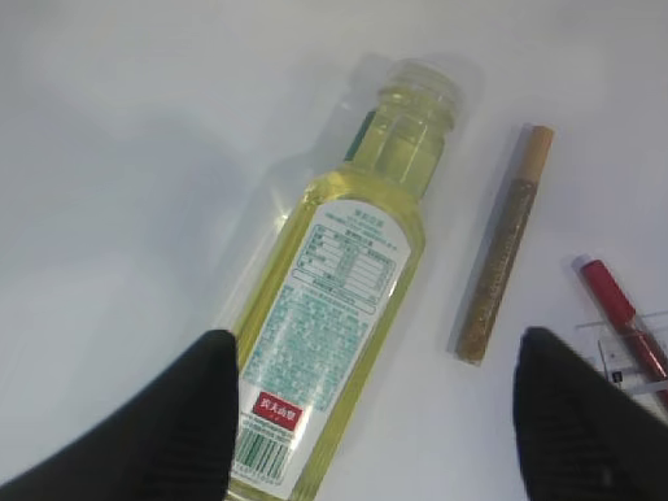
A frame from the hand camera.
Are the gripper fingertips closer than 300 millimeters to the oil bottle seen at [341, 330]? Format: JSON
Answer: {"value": true}
